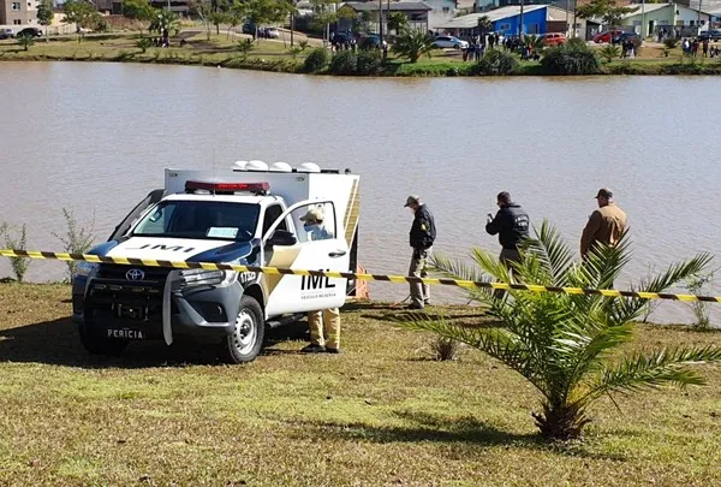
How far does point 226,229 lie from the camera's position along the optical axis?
476 inches

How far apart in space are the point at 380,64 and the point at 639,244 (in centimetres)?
4902

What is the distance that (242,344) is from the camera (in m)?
11.6

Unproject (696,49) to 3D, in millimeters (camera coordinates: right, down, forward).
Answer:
(21784, -12548, 75875)

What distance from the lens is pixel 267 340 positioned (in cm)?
1338

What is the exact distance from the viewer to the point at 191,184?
13.0 meters

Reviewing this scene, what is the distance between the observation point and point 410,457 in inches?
290

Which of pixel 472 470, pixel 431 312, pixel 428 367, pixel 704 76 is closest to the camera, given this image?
pixel 472 470

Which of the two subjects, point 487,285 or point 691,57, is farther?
point 691,57

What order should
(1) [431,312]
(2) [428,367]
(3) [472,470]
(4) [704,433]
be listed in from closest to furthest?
(3) [472,470]
(4) [704,433]
(2) [428,367]
(1) [431,312]

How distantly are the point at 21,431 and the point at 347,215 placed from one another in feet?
25.0

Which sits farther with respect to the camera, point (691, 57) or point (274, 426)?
point (691, 57)

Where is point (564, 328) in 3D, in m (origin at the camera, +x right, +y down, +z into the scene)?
(1.42, 0.59, 8.16)

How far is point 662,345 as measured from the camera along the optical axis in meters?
13.4

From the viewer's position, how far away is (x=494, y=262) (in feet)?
29.0

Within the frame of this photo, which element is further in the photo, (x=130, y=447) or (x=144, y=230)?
(x=144, y=230)

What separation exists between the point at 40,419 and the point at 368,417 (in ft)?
7.97

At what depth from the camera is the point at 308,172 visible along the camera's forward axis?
1380 centimetres

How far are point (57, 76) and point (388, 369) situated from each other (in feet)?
199

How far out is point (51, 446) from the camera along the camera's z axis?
7156 millimetres

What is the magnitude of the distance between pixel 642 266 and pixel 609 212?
6.61 m

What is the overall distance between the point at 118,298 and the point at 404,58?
2452 inches

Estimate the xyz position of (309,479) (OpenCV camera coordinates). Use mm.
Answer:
(-293, 1353, 6723)
